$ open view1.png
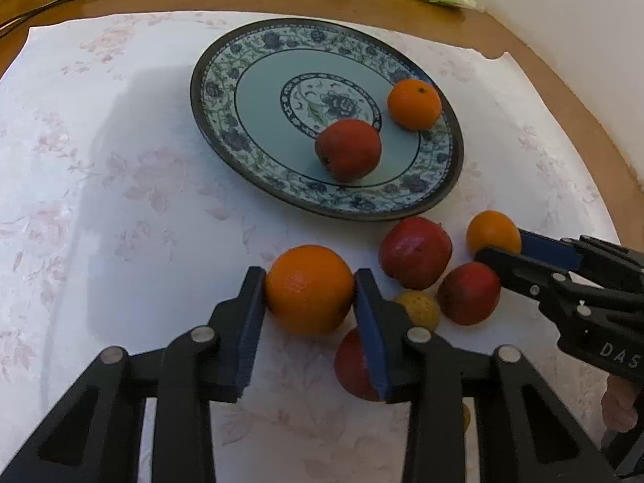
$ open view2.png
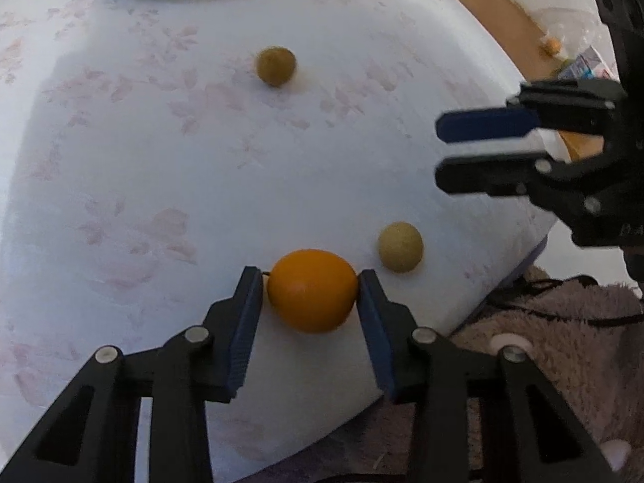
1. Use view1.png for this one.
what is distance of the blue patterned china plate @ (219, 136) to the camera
146 millimetres.
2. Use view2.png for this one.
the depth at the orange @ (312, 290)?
106 millimetres.
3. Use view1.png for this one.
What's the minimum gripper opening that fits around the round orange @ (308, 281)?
32 millimetres.
